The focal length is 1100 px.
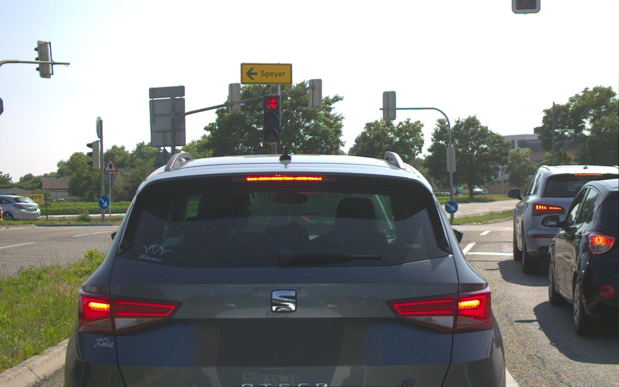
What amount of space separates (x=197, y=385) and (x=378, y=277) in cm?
76

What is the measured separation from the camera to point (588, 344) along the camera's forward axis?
9.96 meters

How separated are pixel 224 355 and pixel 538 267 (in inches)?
513

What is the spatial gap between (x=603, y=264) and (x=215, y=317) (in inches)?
269

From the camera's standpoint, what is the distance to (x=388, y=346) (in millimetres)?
4010

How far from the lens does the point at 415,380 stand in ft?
13.0

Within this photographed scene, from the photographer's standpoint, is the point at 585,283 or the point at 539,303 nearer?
the point at 585,283

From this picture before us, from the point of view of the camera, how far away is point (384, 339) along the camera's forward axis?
13.0 ft

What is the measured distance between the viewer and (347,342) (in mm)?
3974

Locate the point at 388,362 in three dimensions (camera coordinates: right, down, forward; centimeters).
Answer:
(29, 62, 399)

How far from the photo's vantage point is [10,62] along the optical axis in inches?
1465

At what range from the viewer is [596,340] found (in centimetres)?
1020

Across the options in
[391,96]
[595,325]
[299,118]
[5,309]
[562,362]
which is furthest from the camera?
[299,118]

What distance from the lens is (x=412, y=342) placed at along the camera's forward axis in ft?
13.2

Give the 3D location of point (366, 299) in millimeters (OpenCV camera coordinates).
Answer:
(209, 389, 3952)

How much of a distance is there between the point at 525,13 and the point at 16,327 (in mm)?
17529

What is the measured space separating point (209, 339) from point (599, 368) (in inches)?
222

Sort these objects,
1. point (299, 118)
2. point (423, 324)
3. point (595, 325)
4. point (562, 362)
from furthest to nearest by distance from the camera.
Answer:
point (299, 118), point (595, 325), point (562, 362), point (423, 324)

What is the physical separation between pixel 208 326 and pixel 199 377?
18cm

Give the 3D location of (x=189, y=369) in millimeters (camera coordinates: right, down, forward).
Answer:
(-425, 640, 3962)

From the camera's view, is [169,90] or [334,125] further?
[334,125]

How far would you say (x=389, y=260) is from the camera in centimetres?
392

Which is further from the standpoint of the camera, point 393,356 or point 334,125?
point 334,125
